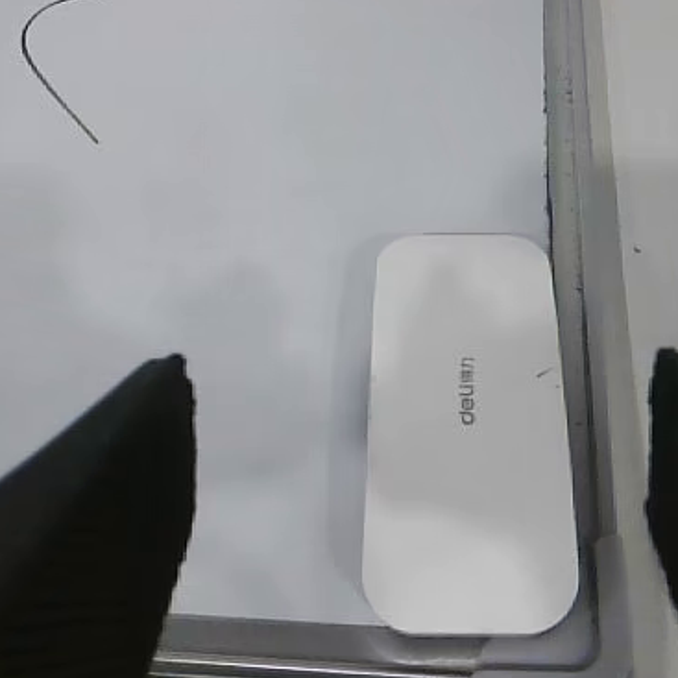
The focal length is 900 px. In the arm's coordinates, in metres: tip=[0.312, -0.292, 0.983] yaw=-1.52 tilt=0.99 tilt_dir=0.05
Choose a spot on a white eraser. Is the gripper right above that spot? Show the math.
White eraser: pixel (470, 553)
Spot straight below the gripper: (409, 609)
Offset right in the picture: about 0.018 m
Offset up in the picture: about 0.013 m
Picture right, in the arm's axes = (cos(yaw), sin(yaw)) = (cos(-1.52), sin(-1.52)) = (0.051, -0.999)
Picture up, in the arm's axes = (-sin(yaw), cos(yaw)) = (0.999, 0.051)
Move = offset right * picture right + offset up * picture up = 0.018 * (0.051, -0.999) + 0.013 * (0.999, 0.051) = (0.014, -0.017) m
Target = tip + move = (0.312, -0.292) + (0.014, -0.017) = (0.326, -0.309) m
Distance to move = sqrt(0.014^2 + (-0.017)^2) = 0.022 m
Lined up (within 0.02 m)? 0.022 >= 0.02, so no
